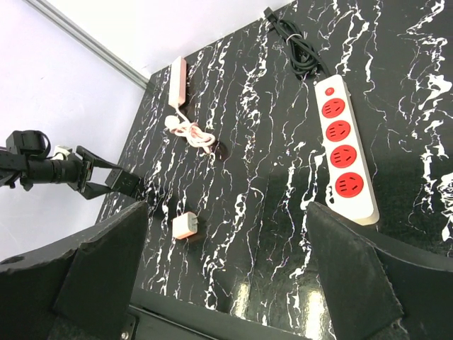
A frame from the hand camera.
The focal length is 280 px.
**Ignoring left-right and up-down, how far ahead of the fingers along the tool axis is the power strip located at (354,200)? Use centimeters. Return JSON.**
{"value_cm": 12.0}

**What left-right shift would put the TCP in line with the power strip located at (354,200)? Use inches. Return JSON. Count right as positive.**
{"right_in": 6.4}

